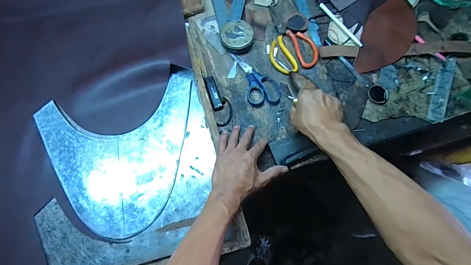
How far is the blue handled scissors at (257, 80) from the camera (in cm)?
55.9
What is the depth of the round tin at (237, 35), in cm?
57.7
